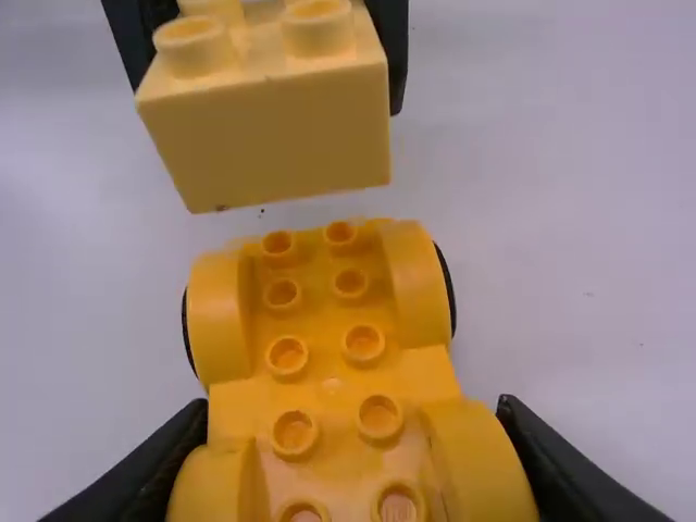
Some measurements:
The in-plane displacement between the gripper axis and the yellow chassis at (332, 371) amounts to 4mm to the left and 16mm up.
